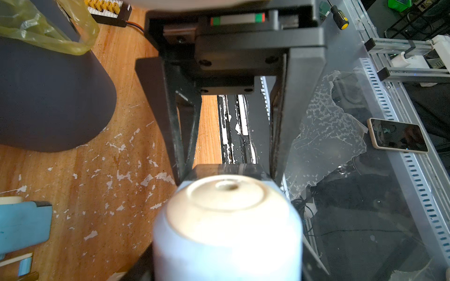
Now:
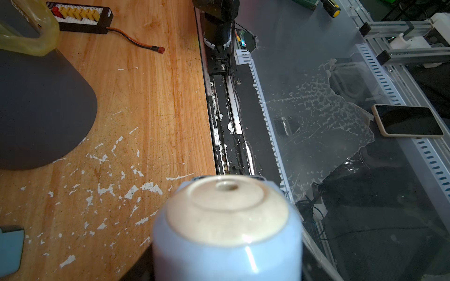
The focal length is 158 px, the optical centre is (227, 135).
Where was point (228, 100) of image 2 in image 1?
[237, 102]
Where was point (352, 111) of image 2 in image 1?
[349, 123]
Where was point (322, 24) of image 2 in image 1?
[330, 35]
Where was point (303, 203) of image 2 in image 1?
[296, 201]
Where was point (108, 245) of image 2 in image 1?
[126, 225]
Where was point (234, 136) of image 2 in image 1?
[240, 137]
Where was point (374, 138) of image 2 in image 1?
[366, 149]
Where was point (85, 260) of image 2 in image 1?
[106, 236]
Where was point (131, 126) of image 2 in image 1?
[148, 120]
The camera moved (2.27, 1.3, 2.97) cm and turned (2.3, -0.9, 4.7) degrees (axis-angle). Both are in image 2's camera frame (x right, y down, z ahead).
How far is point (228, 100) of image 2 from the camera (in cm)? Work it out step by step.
In image 1: (237, 102)
Lens distortion: small
Corrected for the turn = (237, 102) rotated by (-2.3, 0.9, -4.7) degrees = (237, 108)
Shift in x = 237 - 228 = 9 px, too small to triangulate
Depth by eye ~ 35.7 cm
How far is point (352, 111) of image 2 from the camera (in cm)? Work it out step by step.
In image 1: (349, 123)
Lens distortion: small
Corrected for the turn = (349, 123) rotated by (-2.3, 0.9, -4.7) degrees = (351, 119)
Shift in y = 119 - 111 = 8 px, too small to triangulate
Depth by eye ~ 37.7 cm
